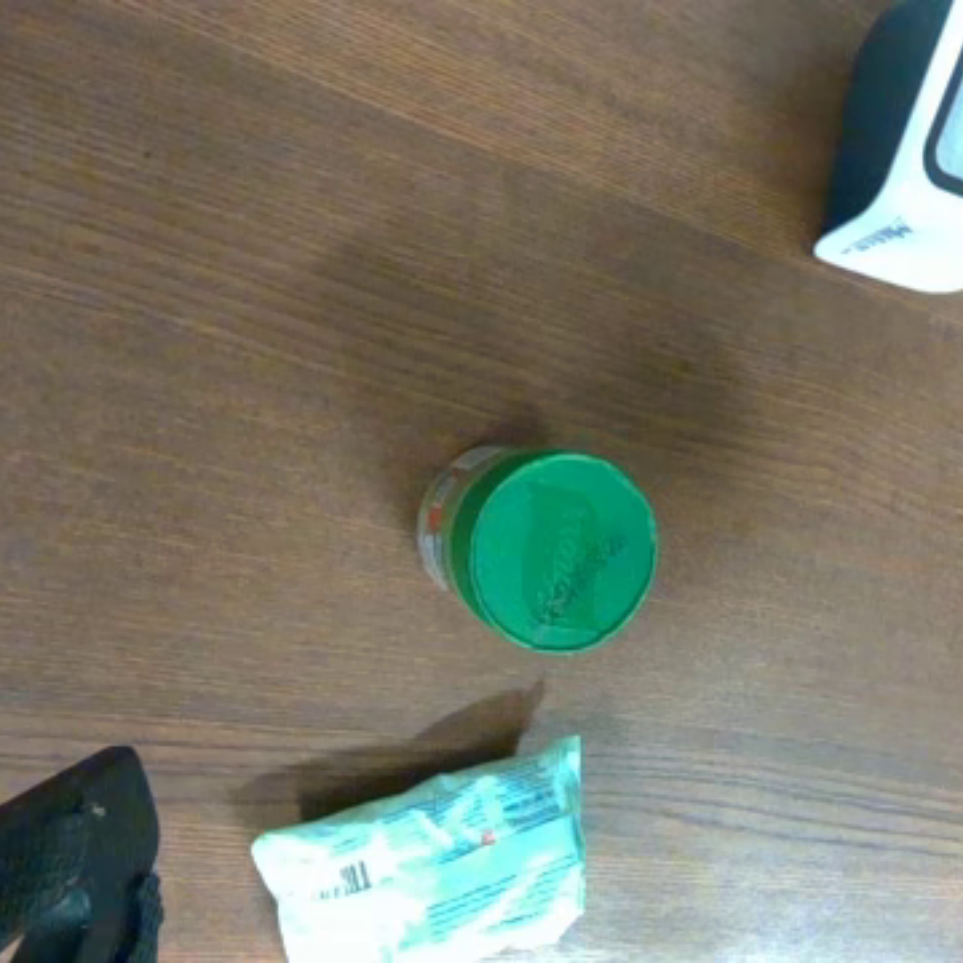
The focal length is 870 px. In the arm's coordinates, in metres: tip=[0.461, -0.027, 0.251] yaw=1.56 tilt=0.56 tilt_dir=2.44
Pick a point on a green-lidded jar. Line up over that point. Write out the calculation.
Green-lidded jar: at (536, 517)
Going straight down, the gripper lands at: (335, 547)
Gap right in the image ≈ 0.053 m
Gap up in the image ≈ 0.017 m
Image right, in the arm's axes = (cos(yaw), sin(yaw)) = (cos(1.56), sin(1.56)) = (0.011, 1.000)
Image up, in the arm's axes = (-sin(yaw), cos(yaw)) = (-1.000, 0.011)
Move = gap right · image right + gap up · image up = 0.053 · (0.011, 1.000) + 0.017 · (-1.000, 0.011) = (-0.016, 0.053) m
New position = tip + move = (0.461, -0.027) + (-0.016, 0.053) = (0.445, 0.026) m
Distance to move = √((-0.016)² + 0.053²) = 0.055 m
Lined up already (within 0.02 m)? 0.055 ≥ 0.02, so no
